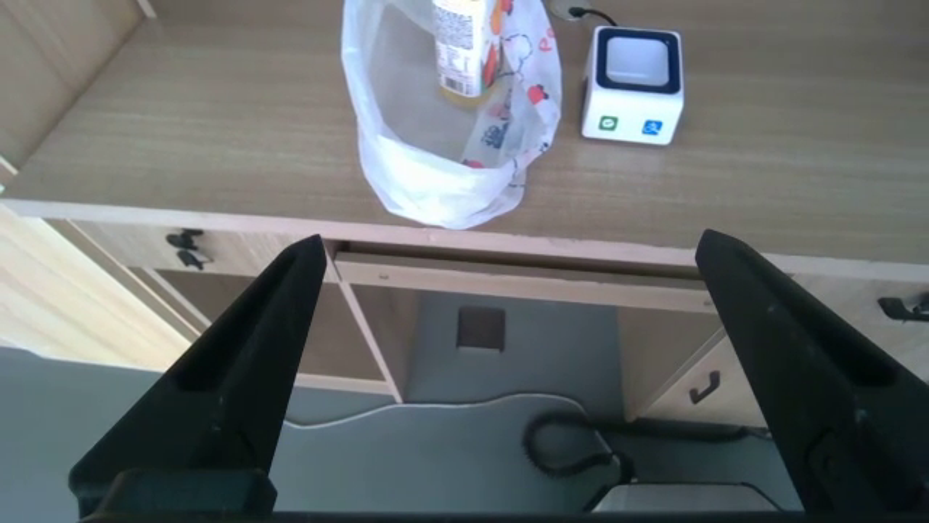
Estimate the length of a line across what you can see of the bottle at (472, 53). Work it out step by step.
True size ≈ 7.2 cm
Opposite edges: (436, 53), (501, 53)
Size in pixels = 501 - 436 = 65 px
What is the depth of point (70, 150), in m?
0.516
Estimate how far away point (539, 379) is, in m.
1.115
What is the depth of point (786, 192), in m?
0.486
